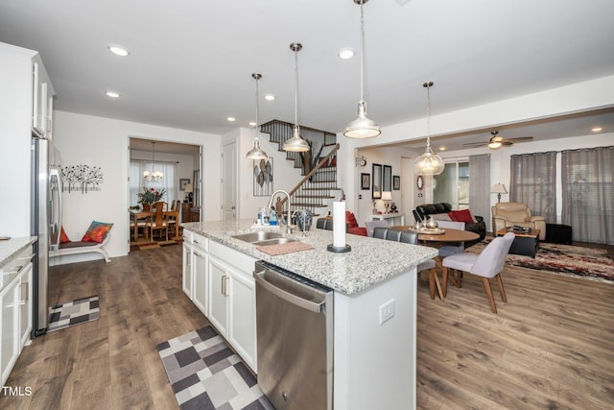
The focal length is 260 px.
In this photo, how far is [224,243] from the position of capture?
2.03 meters

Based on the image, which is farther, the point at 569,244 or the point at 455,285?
the point at 569,244

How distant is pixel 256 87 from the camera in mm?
3389

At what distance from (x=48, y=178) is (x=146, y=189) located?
20.8ft

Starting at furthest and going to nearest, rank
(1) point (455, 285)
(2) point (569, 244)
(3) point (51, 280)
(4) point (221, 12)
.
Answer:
(2) point (569, 244)
(1) point (455, 285)
(3) point (51, 280)
(4) point (221, 12)

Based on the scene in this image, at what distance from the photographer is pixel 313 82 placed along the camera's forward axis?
320cm

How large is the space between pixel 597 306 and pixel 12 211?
5635mm

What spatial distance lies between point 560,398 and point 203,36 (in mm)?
3715

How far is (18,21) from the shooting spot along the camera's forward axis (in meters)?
2.11

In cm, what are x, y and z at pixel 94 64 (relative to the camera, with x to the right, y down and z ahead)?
(-231, -152, 281)

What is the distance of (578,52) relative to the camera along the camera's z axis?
8.21 ft

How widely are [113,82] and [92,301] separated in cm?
265

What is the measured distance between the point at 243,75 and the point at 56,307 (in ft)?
10.7

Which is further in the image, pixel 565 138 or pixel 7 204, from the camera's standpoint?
pixel 565 138

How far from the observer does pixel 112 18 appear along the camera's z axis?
81.7 inches

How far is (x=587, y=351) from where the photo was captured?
2.04 m

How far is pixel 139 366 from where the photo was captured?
1887 millimetres

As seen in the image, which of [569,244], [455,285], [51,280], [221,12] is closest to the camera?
[221,12]

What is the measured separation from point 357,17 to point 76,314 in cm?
379

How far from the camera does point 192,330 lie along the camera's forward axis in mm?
2367

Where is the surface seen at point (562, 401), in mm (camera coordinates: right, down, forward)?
(1551, 1193, 1573)

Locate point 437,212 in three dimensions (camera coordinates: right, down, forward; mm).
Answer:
(3942, 231, 7805)

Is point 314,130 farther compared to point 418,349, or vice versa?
point 314,130
